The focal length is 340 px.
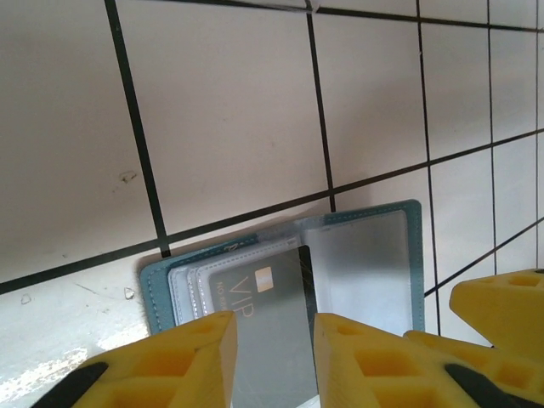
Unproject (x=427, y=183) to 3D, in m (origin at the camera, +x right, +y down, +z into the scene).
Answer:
(0.118, -0.017, 0.250)

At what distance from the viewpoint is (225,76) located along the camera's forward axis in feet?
0.51

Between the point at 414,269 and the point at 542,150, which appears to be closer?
the point at 414,269

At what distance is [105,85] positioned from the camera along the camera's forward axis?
0.13m

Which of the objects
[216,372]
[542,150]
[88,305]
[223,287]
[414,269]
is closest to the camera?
[216,372]

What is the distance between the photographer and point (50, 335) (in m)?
0.12

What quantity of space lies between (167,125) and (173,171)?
0.064 feet

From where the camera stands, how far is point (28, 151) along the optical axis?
0.12 m

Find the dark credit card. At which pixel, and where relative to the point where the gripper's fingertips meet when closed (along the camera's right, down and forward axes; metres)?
(265, 293), offset (-0.004, 0.009, 0.071)

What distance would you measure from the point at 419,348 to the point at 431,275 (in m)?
0.22

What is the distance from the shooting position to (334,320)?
83 millimetres

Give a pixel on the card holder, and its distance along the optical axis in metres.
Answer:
(365, 256), 0.190 metres

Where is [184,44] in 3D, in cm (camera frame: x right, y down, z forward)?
(-3.7, -6.9, 14.4)

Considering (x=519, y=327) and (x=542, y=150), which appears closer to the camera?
(x=519, y=327)

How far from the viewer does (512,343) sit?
0.15 m

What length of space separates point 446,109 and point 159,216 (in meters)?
0.23

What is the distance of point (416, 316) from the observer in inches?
8.06

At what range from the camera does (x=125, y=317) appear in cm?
13.9

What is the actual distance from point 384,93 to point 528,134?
23.0 centimetres
